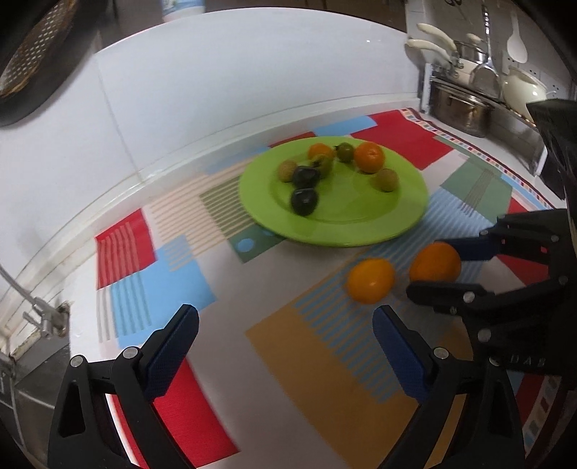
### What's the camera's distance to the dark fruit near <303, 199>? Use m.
The camera is 0.206 m from the dark fruit near <303, 199>.

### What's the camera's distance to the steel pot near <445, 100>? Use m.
The camera is 0.378 m from the steel pot near <445, 100>.

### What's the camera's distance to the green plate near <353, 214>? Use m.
The camera is 0.214 m from the green plate near <353, 214>.

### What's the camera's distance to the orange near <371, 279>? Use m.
The camera is 0.141 m from the orange near <371, 279>.

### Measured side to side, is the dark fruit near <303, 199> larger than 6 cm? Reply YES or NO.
NO

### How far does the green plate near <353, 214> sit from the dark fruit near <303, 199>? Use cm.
5.4 cm

